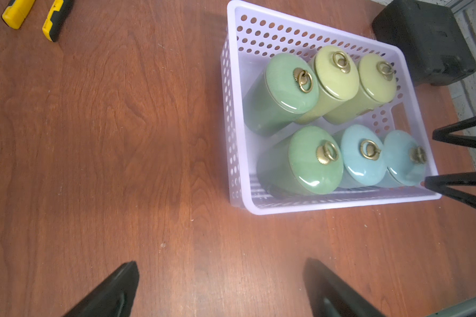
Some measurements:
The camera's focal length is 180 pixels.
<question>Which side of the fingers is the basket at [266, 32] on, and how far over (cm)?</question>
<answer>Just about 7 centimeters to the right.</answer>
<question>How far must the jaws travel forward to reach the level of the basket (cm)?</question>
<answer>Approximately 27 centimeters.</answer>
<question>Report the horizontal and vertical correction that brings the gripper in line with the blue-green tea canister at [361, 145]. Use cm.</question>
<answer>Translate 18 centimeters to the right and 0 centimeters up.</answer>
<question>Estimate depth: the blue-green tea canister at [361, 145]. Use cm.</question>
<answer>Estimated at 23 centimeters.</answer>
